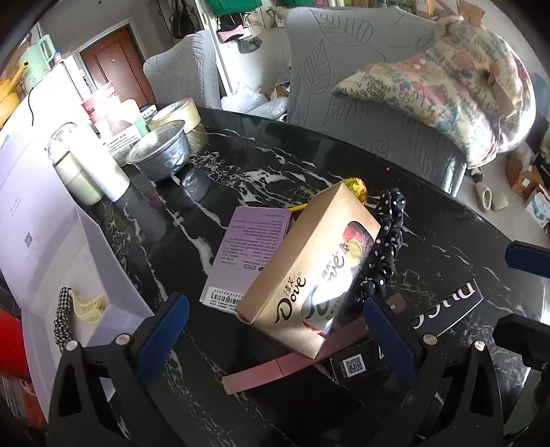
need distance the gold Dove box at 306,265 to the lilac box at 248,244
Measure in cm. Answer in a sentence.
The actual distance between the gold Dove box at 306,265 and the lilac box at 248,244 is close to 6.7 centimeters.
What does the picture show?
A gripper with blue pads reaches over a dark marble-patterned table holding a gold box and other assorted items in a cluttered room.
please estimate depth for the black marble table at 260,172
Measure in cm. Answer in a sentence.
Along the camera's viewing axis, the black marble table at 260,172 is 22.9 centimeters out.
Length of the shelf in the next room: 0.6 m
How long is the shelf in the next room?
0.6 m
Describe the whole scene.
A gold Dove box sits in the middle of a dark marble-patterned table, among a lilac card with a barcode, a flat pink strip, a long black printed item and a black twisted item. An open pale lilac box is on the left, with a silver bowl and other items behind it. Grey patterned chairs stand beyond the table, one with a floral cloth on it, and dark gripper fingers with blue pads reach in from the bottom.
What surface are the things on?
A black marble-patterned tabletop
